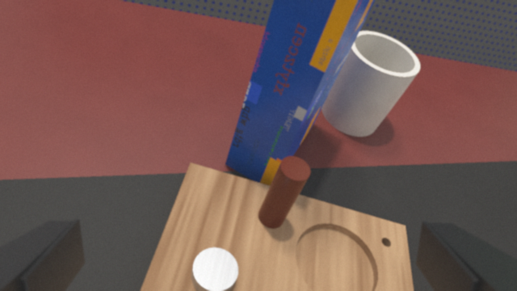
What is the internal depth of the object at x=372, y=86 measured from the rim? Roughly 6.2 cm
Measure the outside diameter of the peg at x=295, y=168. Roughly 1.7 cm
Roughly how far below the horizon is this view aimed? Roughly 45°
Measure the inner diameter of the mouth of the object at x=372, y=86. Roughly 5.0 cm
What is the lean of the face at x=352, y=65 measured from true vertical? Roughly 1°
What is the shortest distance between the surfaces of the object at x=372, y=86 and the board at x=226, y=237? Roughly 8.9 cm
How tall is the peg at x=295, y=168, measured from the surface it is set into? Roughly 4.8 cm
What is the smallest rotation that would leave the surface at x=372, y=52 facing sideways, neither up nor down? Roughly 2°
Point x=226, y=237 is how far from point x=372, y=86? Roughly 15.9 cm
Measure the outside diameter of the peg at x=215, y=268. Roughly 2.3 cm
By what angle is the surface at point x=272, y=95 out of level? Roughly 90°
